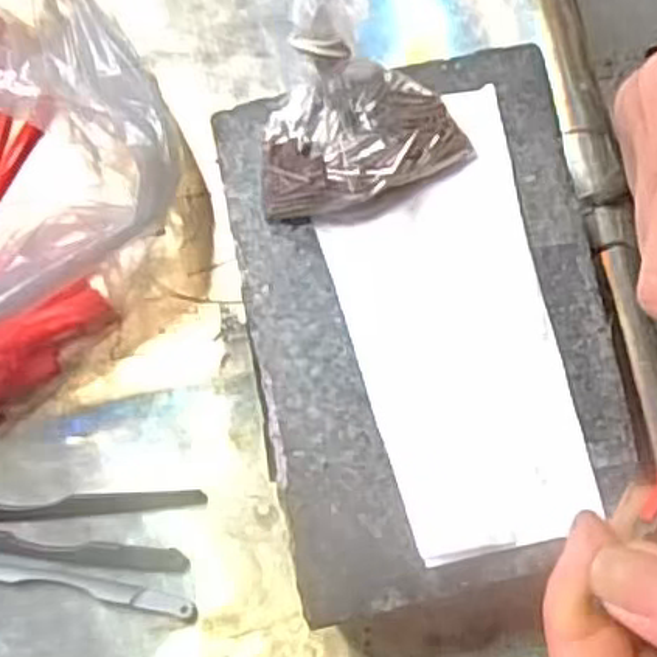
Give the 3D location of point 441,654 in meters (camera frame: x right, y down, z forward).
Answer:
(0.037, 0.106, 0.289)

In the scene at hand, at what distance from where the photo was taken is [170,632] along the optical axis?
298 millimetres

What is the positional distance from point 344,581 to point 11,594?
0.129 metres

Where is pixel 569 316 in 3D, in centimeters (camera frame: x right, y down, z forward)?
(6.7, -0.3, 25.3)

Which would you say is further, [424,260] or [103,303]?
[103,303]

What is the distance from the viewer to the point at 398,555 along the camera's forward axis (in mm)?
241

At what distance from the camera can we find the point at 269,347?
25.8 cm

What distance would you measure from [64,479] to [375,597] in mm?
127

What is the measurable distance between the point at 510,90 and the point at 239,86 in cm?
11.5

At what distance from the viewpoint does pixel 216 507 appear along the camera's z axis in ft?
1.015

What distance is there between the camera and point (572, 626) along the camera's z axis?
19.2 centimetres

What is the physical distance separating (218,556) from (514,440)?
0.115 m

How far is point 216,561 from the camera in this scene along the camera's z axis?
304mm

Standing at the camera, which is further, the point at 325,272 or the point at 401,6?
the point at 401,6

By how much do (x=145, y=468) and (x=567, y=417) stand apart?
0.477 ft

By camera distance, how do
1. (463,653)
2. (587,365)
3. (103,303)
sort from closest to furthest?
1. (587,365)
2. (463,653)
3. (103,303)

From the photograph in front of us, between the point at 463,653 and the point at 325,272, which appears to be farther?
the point at 463,653

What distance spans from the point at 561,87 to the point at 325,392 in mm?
156

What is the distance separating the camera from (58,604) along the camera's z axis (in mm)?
304

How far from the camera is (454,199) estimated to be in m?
0.262

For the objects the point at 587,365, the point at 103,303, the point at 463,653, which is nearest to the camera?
the point at 587,365

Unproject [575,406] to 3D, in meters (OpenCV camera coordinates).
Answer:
(0.068, 0.022, 0.248)

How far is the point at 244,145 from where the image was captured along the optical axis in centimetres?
27.3
